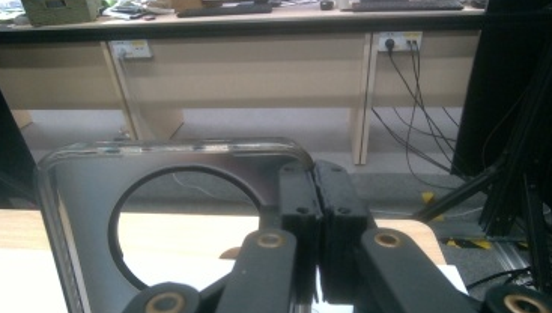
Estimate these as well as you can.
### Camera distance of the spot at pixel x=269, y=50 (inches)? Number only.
58.6

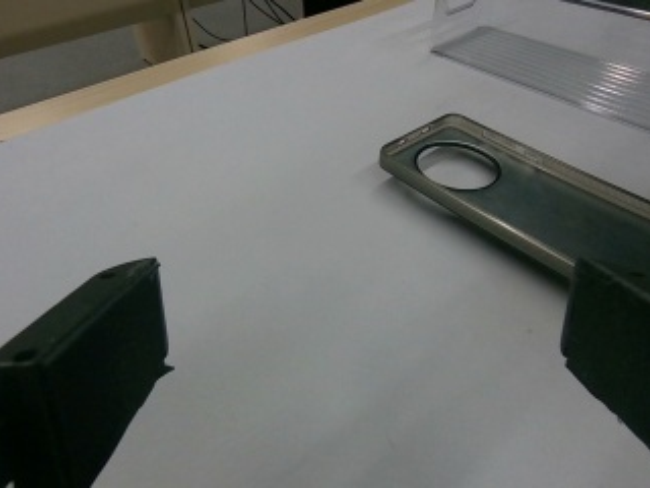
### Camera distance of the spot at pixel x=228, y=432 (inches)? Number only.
6.9

